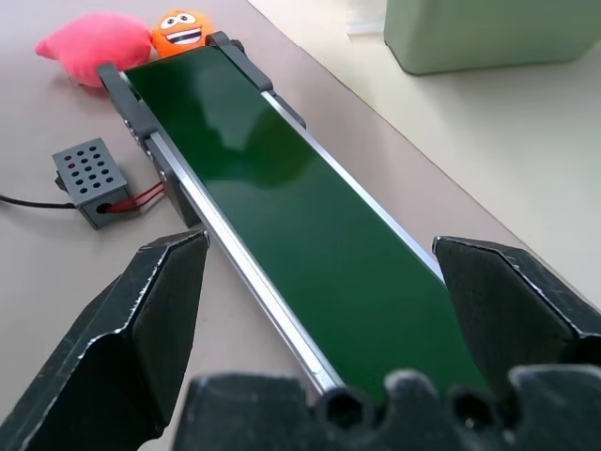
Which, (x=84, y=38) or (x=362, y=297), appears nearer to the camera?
(x=362, y=297)

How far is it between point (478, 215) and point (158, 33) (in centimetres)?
34.0

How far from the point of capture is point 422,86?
1.317 feet

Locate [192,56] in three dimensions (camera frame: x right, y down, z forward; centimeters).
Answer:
(-8.6, -14.0, 30.9)

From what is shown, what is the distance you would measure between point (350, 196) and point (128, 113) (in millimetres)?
169

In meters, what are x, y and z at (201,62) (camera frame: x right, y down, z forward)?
(-0.079, -0.134, 0.306)

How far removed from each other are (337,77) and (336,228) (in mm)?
247

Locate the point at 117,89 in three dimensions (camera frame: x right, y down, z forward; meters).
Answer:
(-0.133, -0.100, 0.274)

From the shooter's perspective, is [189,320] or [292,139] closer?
[189,320]

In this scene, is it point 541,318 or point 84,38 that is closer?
point 541,318

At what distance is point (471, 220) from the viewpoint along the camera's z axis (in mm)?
308

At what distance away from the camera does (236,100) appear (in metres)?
0.28

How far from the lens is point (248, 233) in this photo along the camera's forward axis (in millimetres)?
214

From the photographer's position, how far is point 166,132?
0.26 m

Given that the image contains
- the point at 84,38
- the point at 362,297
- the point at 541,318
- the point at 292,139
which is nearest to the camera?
the point at 541,318

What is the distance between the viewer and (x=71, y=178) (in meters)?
0.26

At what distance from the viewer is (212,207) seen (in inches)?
8.78

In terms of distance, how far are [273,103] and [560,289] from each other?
251 mm

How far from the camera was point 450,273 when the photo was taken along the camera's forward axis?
0.09 m

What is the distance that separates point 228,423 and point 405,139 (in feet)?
1.14

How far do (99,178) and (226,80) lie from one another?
0.12 meters

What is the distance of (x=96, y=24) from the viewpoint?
1.092 ft

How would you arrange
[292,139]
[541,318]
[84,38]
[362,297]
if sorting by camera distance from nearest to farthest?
[541,318] → [362,297] → [292,139] → [84,38]
